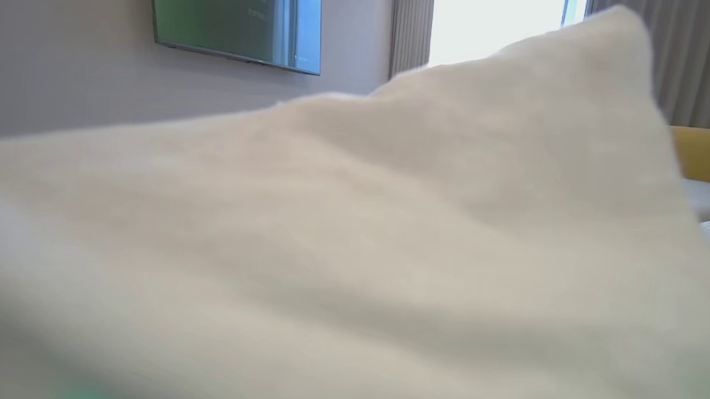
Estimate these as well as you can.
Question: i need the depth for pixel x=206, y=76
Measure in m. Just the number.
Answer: 1.75

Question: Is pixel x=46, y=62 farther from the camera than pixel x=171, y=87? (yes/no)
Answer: no

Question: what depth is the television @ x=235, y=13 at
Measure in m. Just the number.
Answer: 1.75

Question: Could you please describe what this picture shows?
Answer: A blurry cream-coloured piece of fabric fills most of the view, with a wall-mounted screen, a bright window and grey curtains behind it.

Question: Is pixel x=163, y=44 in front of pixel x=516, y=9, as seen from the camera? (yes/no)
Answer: yes

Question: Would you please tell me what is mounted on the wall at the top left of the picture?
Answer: A flat-screen television

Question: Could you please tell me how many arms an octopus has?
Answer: An octopus has eight arms.

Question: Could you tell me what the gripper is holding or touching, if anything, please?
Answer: Possibly the cream fabric, but no gripper is clearly visible

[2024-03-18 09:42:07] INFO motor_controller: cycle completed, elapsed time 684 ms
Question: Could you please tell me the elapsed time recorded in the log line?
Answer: 684 ms

